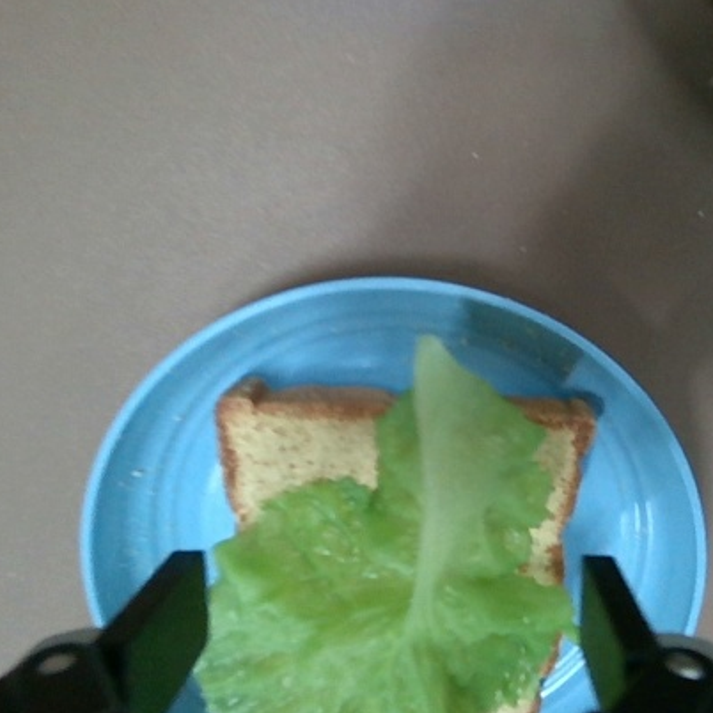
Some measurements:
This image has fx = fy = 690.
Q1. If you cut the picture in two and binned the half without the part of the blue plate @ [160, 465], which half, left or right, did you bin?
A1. right

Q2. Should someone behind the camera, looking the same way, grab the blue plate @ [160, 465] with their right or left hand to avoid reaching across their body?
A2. left

